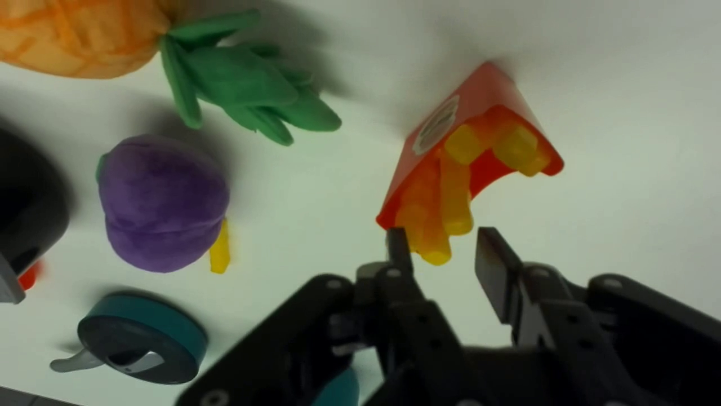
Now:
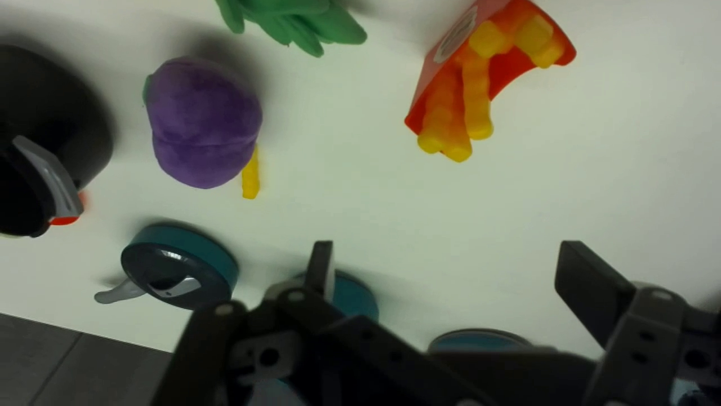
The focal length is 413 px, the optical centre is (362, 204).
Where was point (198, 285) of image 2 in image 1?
[161, 361]
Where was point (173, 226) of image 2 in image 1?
[137, 295]
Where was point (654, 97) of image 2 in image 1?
[645, 186]
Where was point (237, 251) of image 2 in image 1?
[206, 322]
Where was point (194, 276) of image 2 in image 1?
[156, 350]
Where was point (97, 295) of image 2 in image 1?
[53, 363]
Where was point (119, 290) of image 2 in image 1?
[77, 359]
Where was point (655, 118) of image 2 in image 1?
[647, 206]
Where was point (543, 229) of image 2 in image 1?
hidden
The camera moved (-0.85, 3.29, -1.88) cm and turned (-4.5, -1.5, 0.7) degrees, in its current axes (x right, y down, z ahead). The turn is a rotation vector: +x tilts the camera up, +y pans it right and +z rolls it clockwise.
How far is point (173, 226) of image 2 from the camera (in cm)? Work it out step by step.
In image 1: (137, 295)
Lens distortion: small
With the camera's turn undone = (137, 295) rotated by (4.5, 1.5, -0.7) degrees = (155, 263)
Disparity in y = 263 − 226 = 37 px
Pixels from centre = 263 − 204 = 59 px
Depth = (focal length × move down − pixels from centre × move ahead) / disparity = (413 × 3.29 − 59 × (-1.88)) / 37 = (1358.77 − (-110.92)) / 37 = 1469.69 / 37 = 39.7 cm
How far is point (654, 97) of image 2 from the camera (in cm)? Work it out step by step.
In image 1: (645, 186)
Lens distortion: small
With the camera's turn undone = (645, 186) rotated by (4.5, 1.5, -0.7) degrees = (663, 149)
Disparity in y = 149 − 97 = 52 px
Pixels from centre = 149 − 204 = -55 px
Depth = (focal length × move down − pixels from centre × move ahead) / disparity = (413 × 3.29 − (-55) × (-1.88)) / 52 = (1358.77 − 103.4) / 52 = 1255.37 / 52 = 24.1 cm
